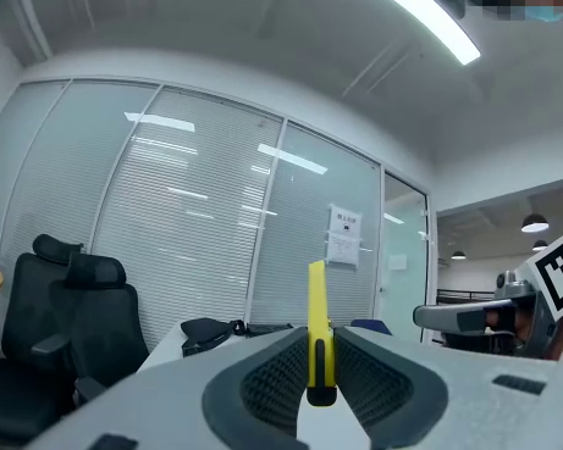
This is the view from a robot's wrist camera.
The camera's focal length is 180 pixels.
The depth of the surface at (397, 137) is 6.3 feet.
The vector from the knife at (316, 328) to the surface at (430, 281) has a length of 7.7 feet.
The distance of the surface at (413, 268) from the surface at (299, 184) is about 5.0 feet.
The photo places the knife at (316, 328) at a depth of 0.4 feet.
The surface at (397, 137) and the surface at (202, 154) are 7.1 feet apart.
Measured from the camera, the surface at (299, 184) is 4.5 feet away.
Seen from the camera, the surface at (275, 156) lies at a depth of 4.5 feet.
